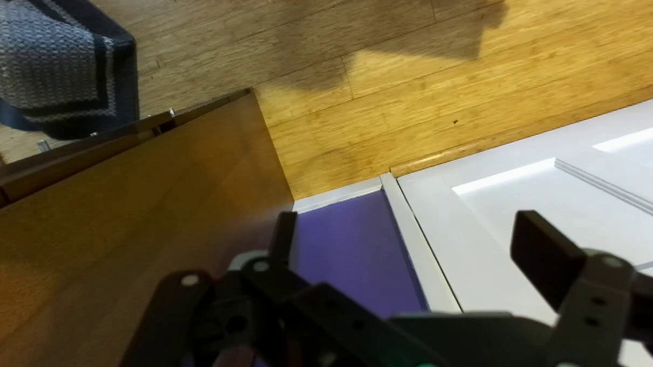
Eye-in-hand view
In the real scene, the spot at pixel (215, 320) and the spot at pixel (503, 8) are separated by 4.4 feet, point to point.
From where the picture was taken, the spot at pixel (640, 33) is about 4.0 feet away.
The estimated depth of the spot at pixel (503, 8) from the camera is 3.9 feet.
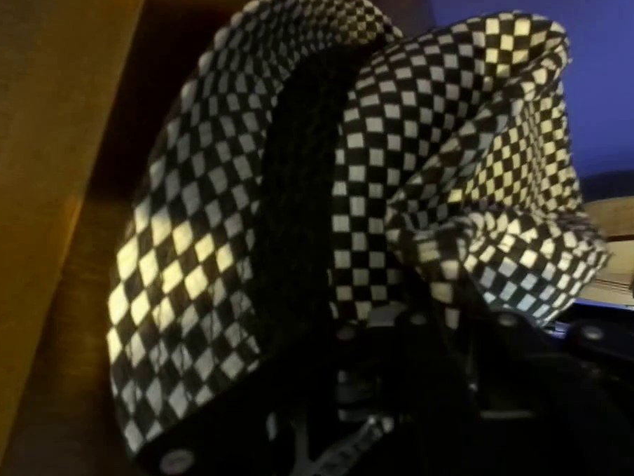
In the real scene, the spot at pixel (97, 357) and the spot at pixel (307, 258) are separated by 0.2 feet, point to point.
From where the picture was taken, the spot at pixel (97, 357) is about 0.4 feet away.
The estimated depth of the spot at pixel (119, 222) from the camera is 0.4 feet.
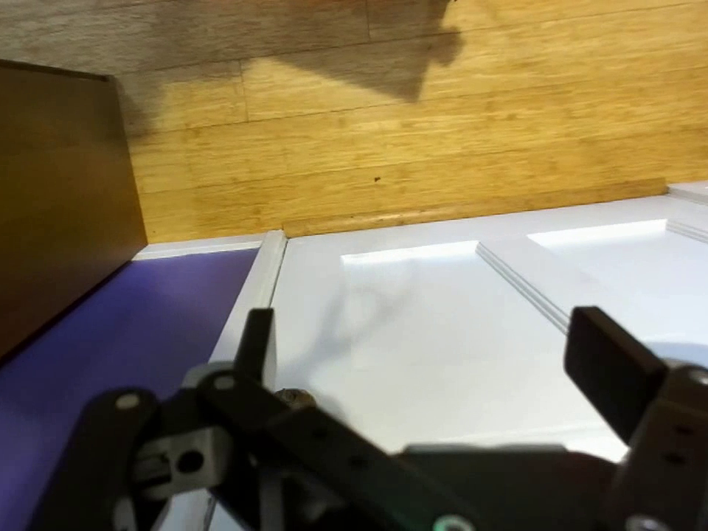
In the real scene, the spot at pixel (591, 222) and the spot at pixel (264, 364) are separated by 4.1 feet, point to point.
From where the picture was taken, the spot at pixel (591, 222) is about 4.0 feet away.
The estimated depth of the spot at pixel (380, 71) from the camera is 4.2 feet.
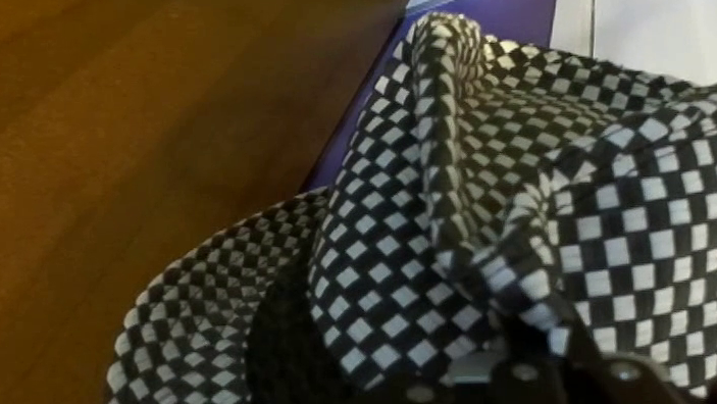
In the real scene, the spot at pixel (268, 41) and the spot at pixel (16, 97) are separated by 1.4 feet, point to point.
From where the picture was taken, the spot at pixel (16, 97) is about 1.9 feet away.
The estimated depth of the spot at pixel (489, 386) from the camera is 0.4 feet.
